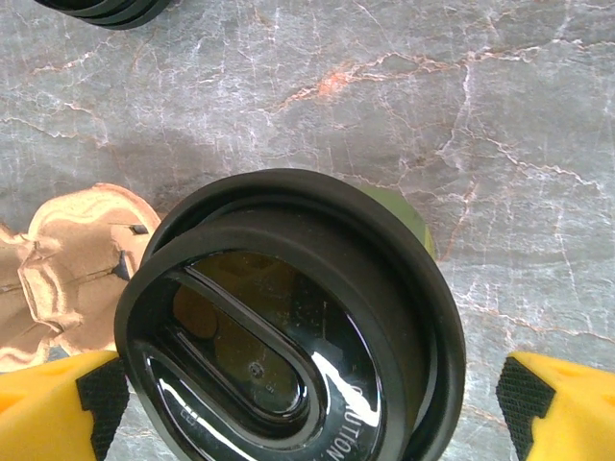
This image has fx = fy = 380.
the black lid at x=288, y=307 observed depth: 8.0 cm
the spot at x=249, y=73 distance from lens: 19.8 cm
the spot at x=172, y=176 depth (from camera): 22.9 cm
dist the black lid at x=288, y=307 to the counter at x=500, y=115: 13.6 cm
